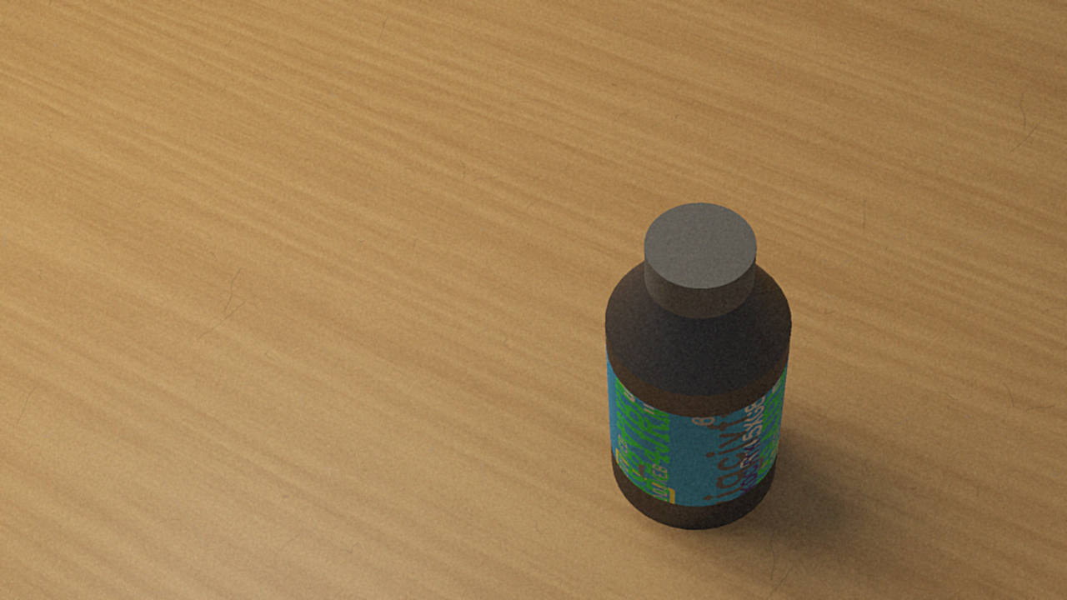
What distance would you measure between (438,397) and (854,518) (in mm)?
143

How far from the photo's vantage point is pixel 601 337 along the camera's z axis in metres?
0.514

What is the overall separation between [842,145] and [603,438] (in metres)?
0.158

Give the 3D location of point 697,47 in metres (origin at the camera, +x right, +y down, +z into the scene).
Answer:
(0.066, -0.102, 0.600)

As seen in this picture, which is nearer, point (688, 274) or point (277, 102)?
point (688, 274)

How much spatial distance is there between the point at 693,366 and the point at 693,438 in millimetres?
29

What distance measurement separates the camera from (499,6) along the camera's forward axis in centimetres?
62.3

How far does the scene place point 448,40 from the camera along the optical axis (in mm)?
612

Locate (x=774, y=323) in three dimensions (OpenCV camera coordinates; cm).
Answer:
(6.7, 0.7, 41.1)

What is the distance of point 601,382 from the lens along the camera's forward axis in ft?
1.647

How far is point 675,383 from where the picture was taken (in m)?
0.406

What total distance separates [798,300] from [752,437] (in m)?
0.100

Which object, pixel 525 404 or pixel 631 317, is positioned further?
pixel 525 404

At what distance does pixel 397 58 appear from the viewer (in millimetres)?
608

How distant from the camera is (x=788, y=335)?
41.6 centimetres

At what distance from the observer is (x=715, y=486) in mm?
444

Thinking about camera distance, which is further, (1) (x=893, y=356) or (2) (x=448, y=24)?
(2) (x=448, y=24)
